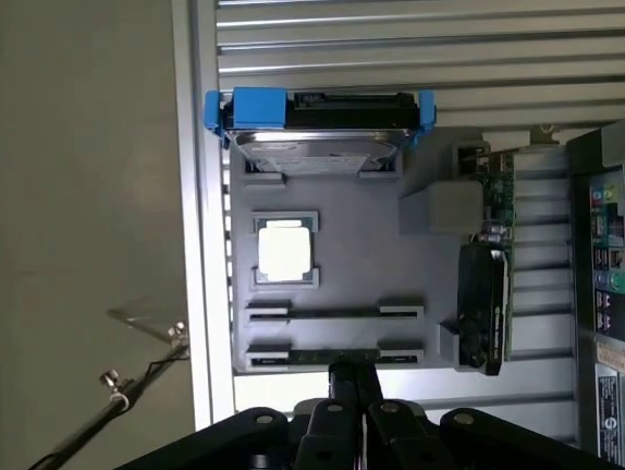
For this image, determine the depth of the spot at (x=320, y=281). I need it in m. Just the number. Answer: 0.363
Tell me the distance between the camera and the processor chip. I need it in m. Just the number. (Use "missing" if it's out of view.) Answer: 0.350
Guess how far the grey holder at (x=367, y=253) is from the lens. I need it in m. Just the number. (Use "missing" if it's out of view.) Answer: 0.363
